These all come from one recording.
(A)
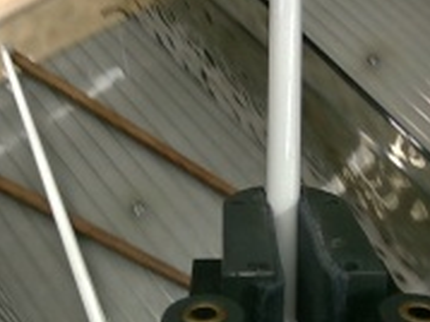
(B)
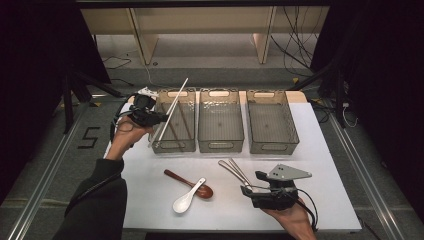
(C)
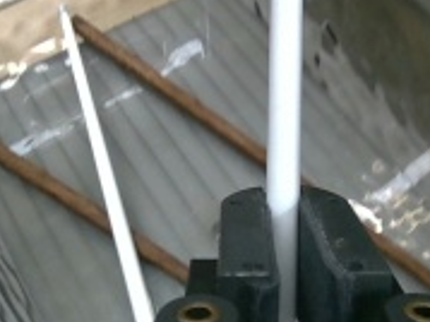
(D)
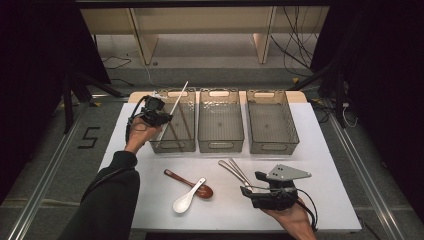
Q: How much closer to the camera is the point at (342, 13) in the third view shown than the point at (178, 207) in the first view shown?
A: 7.6 centimetres
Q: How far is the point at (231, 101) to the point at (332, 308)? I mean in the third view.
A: Approximately 16.3 centimetres
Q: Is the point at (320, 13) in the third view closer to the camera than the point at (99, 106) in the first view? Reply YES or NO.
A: YES
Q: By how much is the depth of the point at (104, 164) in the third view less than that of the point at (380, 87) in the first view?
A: 10.0 centimetres
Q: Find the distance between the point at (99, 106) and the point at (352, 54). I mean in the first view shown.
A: Approximately 15.4 centimetres
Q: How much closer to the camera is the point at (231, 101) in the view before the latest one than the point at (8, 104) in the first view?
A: 7.4 centimetres
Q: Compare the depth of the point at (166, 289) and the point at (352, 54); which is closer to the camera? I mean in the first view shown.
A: The point at (166, 289)
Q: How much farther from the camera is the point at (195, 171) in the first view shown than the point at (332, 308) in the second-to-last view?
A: 20.1 centimetres
